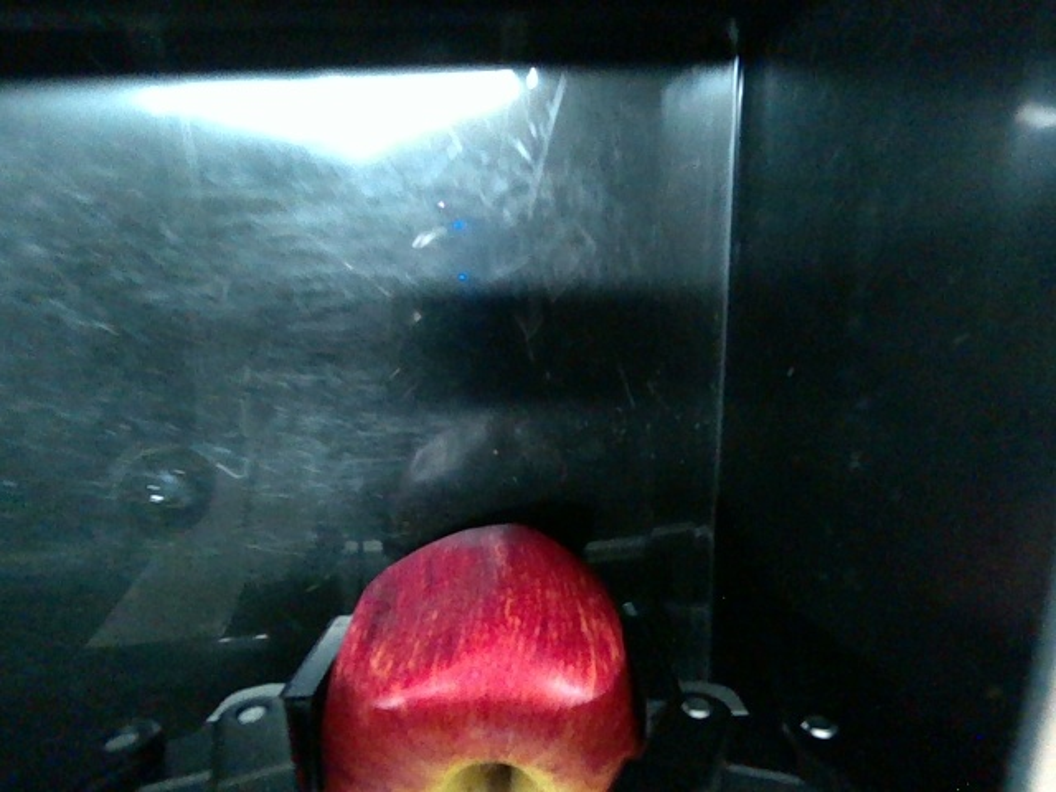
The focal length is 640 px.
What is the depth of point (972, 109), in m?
0.086
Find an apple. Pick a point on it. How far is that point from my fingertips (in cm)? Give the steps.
Where the fingertips would meet: pixel (493, 644), depth ≈ 16.4 cm
Apple: pixel (482, 677), depth ≈ 11.2 cm
Forward = object depth - fingertip depth = 11.2 - 16.4 = -5.2 cm
Right of the fingertips ≈ 0.1 cm
Down from the fingertips ≈ -1.4 cm
Total distance = √(forward² + right² + down²) = √((-5.2)² + 0.1² + (-1.4)²) = 5.4 cm
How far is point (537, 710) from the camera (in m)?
0.111
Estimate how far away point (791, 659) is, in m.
0.147
